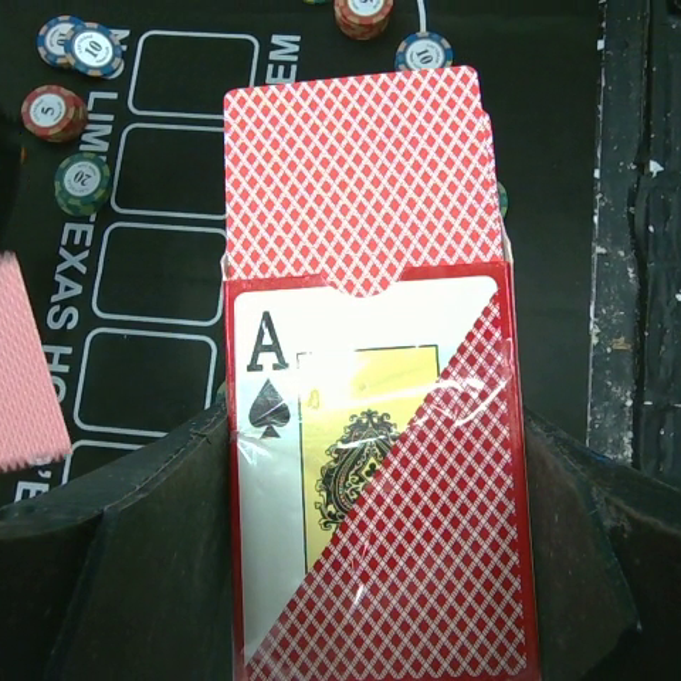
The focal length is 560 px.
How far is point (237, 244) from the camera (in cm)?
12.9
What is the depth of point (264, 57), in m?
0.422
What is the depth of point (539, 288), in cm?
38.6
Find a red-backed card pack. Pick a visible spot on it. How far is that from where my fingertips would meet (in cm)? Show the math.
Where the fingertips would meet: pixel (375, 412), depth ≈ 14.9 cm
Red-backed card pack: pixel (382, 549), depth ≈ 11.5 cm
Ahead = object depth − fingertip depth = 11.5 − 14.9 = -3.4 cm
Right of the fingertips ≈ 0.2 cm
Down from the fingertips ≈ 2.4 cm
Straight-line distance = √(ahead² + right² + down²) = √((-3.4)² + 0.2² + 2.4²) = 4.2 cm
